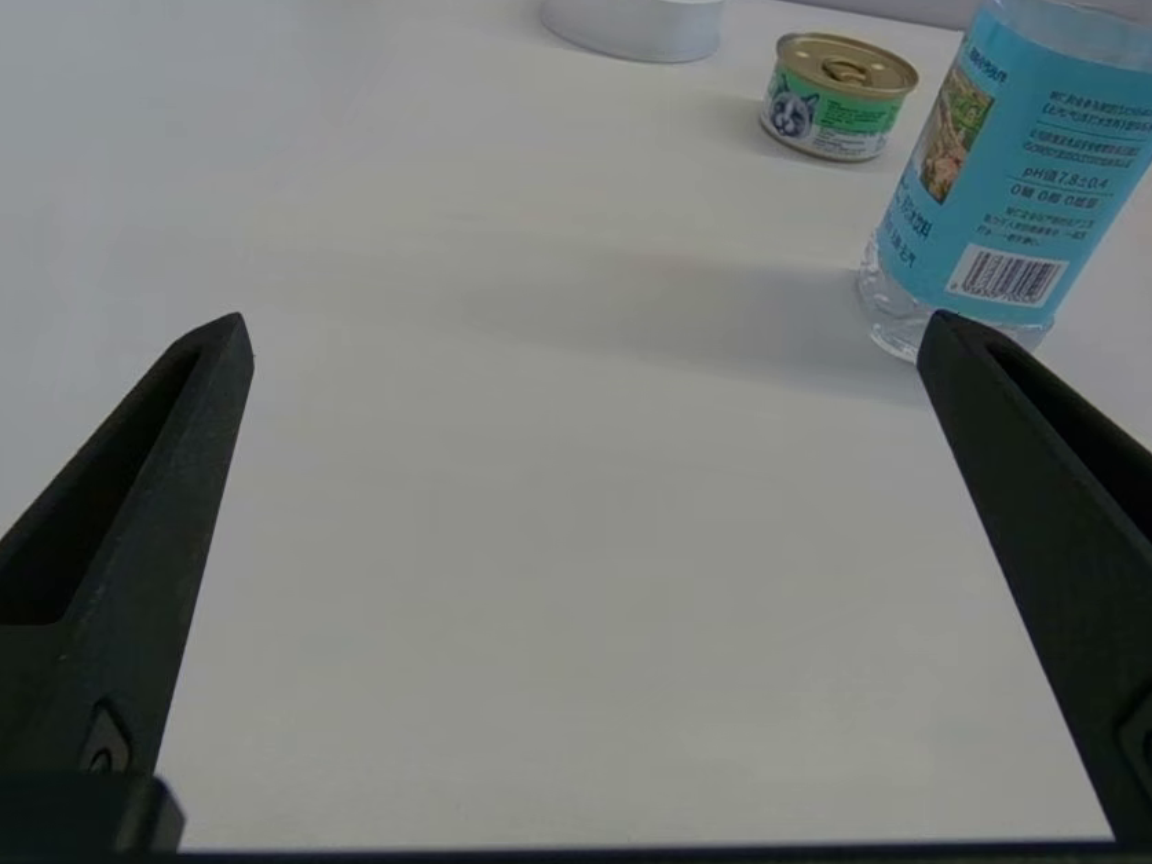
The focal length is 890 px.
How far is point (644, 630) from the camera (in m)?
0.208
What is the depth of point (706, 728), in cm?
19.1
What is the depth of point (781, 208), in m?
0.373
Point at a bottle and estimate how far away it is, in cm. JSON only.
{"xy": [1054, 121], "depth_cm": 23.8}
